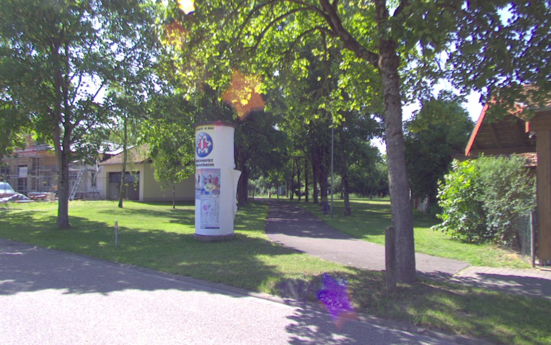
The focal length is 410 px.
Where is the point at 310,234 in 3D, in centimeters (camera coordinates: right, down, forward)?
(118, 207, 1399)

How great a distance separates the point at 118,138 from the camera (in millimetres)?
27297

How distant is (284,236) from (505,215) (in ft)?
19.8

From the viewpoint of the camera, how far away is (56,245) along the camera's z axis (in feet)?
34.5

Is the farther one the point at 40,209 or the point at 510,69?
the point at 40,209

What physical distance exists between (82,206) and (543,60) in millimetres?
27425

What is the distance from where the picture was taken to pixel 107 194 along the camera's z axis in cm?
3608

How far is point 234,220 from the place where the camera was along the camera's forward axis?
38.8ft

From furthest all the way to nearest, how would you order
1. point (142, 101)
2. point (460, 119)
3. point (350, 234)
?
1. point (350, 234)
2. point (142, 101)
3. point (460, 119)

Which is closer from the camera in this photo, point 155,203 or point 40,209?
point 40,209

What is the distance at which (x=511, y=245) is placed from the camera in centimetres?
1015

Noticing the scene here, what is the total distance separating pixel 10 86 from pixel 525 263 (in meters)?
12.8

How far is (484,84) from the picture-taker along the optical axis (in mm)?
7815

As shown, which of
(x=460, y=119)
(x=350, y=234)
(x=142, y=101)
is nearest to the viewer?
(x=460, y=119)

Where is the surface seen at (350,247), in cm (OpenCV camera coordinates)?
(198, 194, 1107)

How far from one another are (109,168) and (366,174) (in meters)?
23.4

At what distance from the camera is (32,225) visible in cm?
1645

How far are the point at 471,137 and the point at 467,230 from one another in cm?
388

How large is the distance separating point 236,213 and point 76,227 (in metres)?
7.21

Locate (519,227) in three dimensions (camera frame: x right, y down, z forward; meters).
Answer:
(5.79, 1.27, 10.22)

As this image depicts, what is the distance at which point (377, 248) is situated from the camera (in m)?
10.9

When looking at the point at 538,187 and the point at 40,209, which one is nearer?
the point at 538,187

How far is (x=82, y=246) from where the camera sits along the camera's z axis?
10516mm
